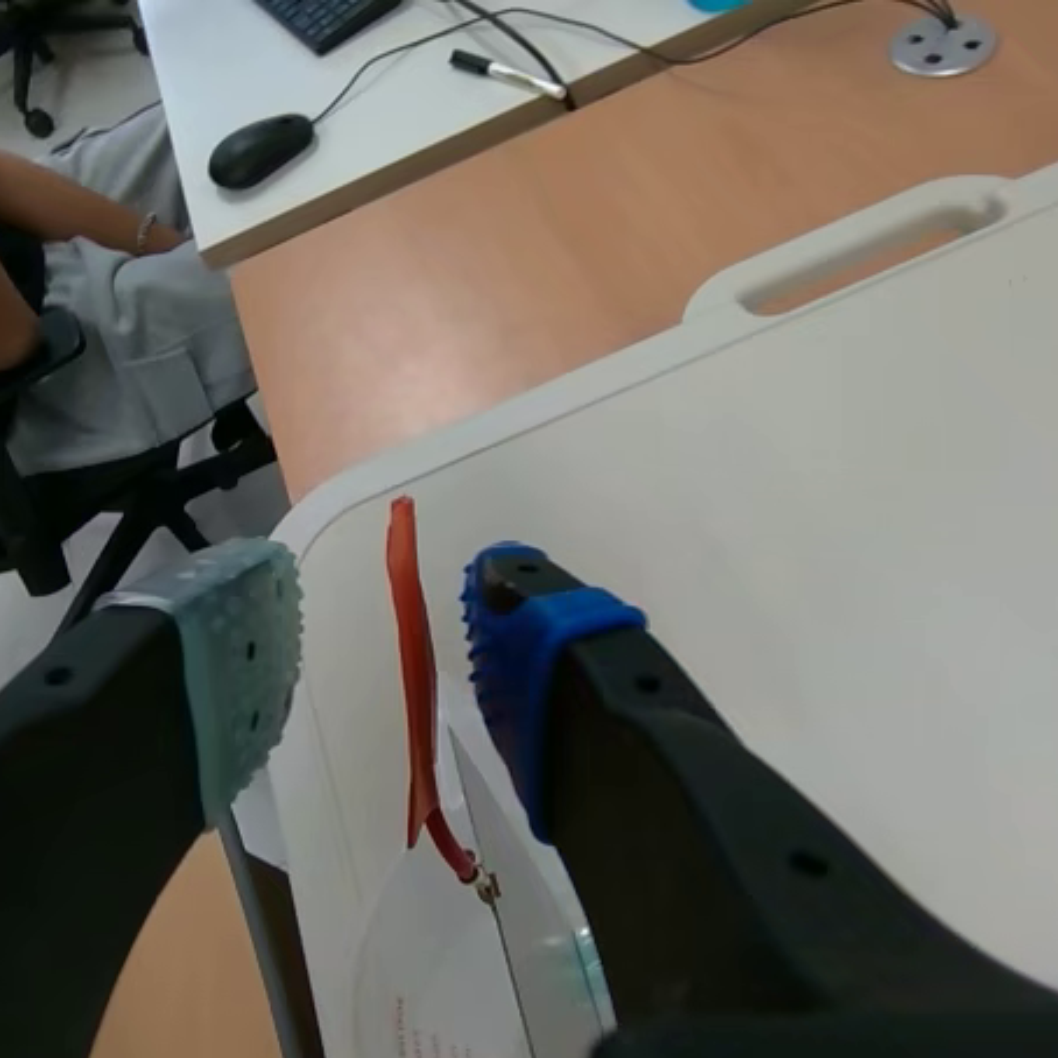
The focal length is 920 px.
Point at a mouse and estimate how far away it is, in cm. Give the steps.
Location: (259, 145)
Edge pixels: (212, 180), (307, 117)
Apparent span = sqrt((307 - 212)^2 + (180 - 117)^2) = 114 px
Real span: about 10.4 cm
Depth = focal length * real span / apparent span = 920 * 10.4 / 114 = 83.9 cm
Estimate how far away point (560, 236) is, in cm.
69.5
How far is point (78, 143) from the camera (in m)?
1.182
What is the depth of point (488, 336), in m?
0.664
